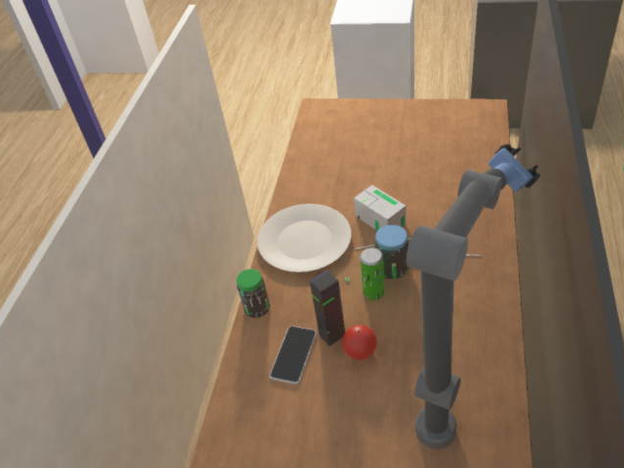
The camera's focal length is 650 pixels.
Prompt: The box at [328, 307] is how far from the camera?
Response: 1.38 m

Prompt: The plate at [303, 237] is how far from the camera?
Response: 1.72 m

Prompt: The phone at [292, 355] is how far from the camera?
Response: 1.46 m

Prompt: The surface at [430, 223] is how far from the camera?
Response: 1.71 m

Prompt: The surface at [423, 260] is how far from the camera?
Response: 0.87 m

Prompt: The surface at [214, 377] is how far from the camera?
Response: 2.28 m

